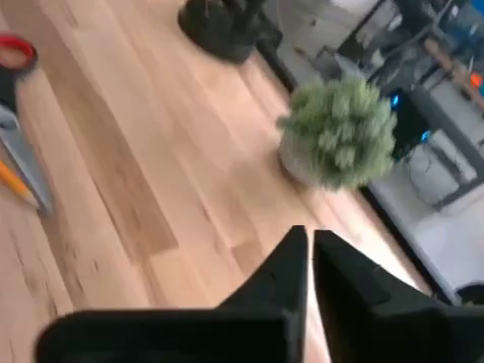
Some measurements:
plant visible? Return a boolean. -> True
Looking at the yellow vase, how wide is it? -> I don't see the yellow vase anywhere in the frame.
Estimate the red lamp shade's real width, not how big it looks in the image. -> There isn't a red lamp shade in this view.
